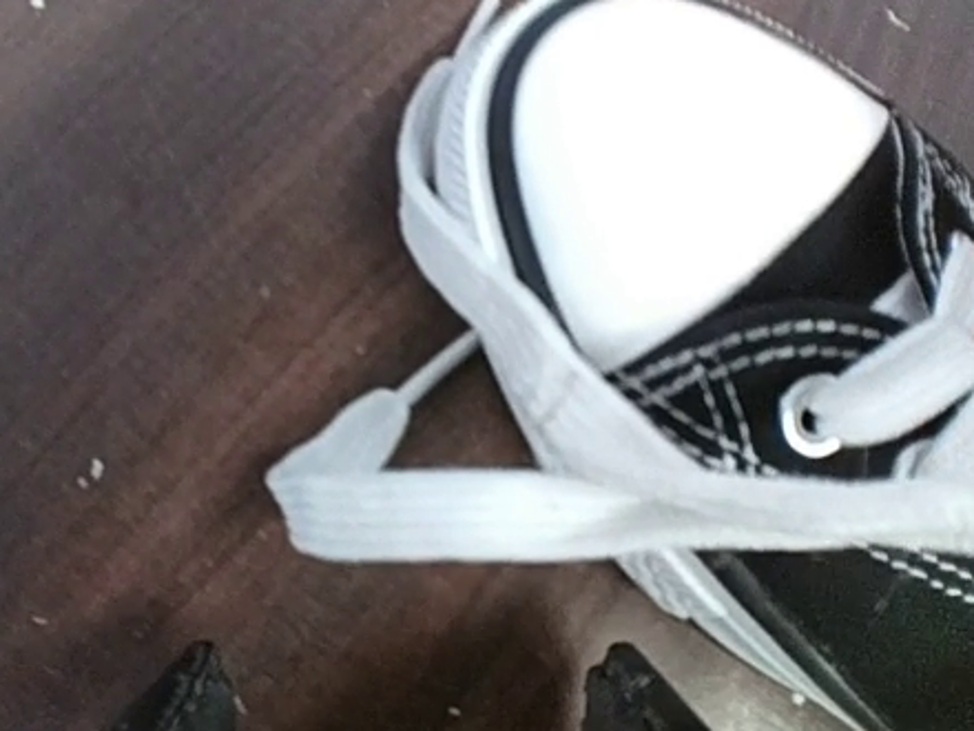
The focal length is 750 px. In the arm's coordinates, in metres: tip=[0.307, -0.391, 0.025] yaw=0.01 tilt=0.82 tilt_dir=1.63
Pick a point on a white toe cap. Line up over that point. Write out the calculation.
White toe cap: at (682, 165)
Spot straight below the gripper: (414, 673)
Error right in the picture ≈ 0.037 m
Error up in the picture ≈ 0.065 m
Picture right, in the arm's axes = (cos(yaw), sin(yaw)) = (cos(0.01), sin(0.01)) = (1.000, 0.010)
Picture up, in the arm's axes = (-sin(yaw), cos(yaw)) = (-0.010, 1.000)
Move = error right × picture right + error up × picture up = 0.037 × (1.000, 0.010) + 0.065 × (-0.010, 1.000) = (0.036, 0.065) m
Goal = tip + move = (0.307, -0.391) + (0.036, 0.065) = (0.343, -0.326) m
Distance to move = √(0.036² + 0.065²) = 0.074 m
Lined up before moving (within 0.02 m)? 0.074 ≥ 0.02, so no
